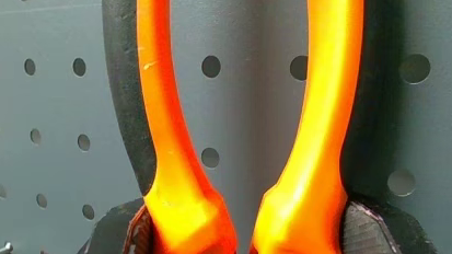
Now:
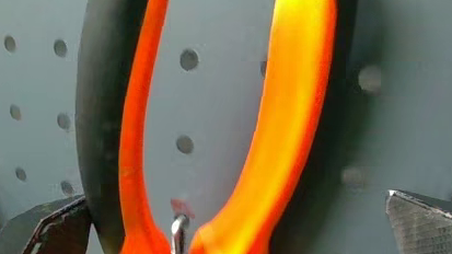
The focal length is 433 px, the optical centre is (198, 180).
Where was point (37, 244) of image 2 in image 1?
on the gripper
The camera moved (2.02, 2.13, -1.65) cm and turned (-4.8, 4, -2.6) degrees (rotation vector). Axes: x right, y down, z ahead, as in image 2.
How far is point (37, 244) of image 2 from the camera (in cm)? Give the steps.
Same point in image 1: it moves with the camera, so can't triangulate
Depth: about 7.1 cm
